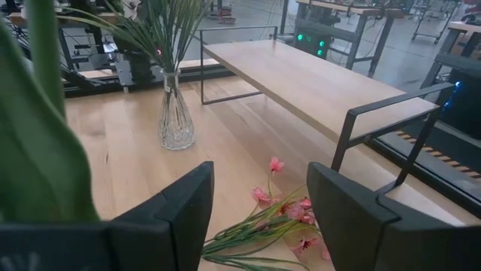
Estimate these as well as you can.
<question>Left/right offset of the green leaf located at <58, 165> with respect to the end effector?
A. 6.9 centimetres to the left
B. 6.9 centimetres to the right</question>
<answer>A.</answer>
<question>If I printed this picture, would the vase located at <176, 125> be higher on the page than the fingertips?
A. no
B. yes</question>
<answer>B.</answer>
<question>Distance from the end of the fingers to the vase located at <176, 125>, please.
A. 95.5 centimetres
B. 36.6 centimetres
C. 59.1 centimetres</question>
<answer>B.</answer>
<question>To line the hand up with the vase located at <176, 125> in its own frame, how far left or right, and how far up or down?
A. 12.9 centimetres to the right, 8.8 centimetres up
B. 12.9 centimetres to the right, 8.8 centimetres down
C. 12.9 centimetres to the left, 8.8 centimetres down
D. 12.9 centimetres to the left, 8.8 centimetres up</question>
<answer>C.</answer>
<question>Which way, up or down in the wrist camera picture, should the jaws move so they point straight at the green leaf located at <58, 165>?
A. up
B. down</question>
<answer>A.</answer>
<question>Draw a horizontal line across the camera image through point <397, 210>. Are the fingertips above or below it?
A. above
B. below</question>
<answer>A.</answer>
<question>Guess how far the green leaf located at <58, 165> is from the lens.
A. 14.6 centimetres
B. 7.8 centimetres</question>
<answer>B.</answer>
